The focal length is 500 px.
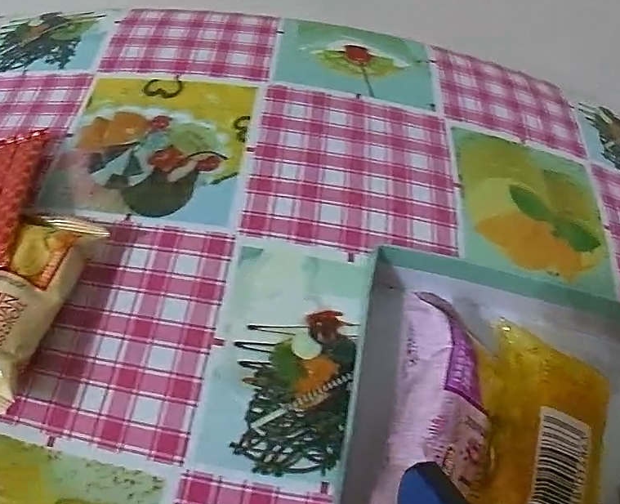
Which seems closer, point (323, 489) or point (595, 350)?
point (323, 489)

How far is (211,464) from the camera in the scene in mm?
195

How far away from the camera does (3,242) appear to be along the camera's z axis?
20.9 cm

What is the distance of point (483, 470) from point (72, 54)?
1.213ft

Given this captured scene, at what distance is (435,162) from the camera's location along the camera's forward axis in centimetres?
30.8

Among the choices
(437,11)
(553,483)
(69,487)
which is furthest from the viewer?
(437,11)

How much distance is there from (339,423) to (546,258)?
165 millimetres

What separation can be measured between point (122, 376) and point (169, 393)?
24mm

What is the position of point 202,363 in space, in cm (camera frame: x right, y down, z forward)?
(-4.9, 5.1, 22.2)

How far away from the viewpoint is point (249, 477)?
194 millimetres

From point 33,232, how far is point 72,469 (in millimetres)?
118

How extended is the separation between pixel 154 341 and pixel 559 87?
1.273 feet

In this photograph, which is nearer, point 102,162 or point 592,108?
point 102,162

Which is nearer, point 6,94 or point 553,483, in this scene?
point 553,483

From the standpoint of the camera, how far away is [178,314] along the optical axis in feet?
0.77

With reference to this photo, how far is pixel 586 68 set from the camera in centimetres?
37.0

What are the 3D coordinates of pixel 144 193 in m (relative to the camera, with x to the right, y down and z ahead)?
(-0.092, -0.035, 0.272)

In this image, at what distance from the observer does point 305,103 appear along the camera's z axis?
32.2cm

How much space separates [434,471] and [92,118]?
294 millimetres

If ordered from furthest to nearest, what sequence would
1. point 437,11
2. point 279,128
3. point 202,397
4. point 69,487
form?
point 437,11 → point 279,128 → point 202,397 → point 69,487

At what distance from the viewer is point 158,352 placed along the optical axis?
0.22 metres

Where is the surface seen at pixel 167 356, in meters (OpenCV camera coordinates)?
(-0.065, 0.048, 0.221)

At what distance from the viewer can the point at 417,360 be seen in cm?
19.5
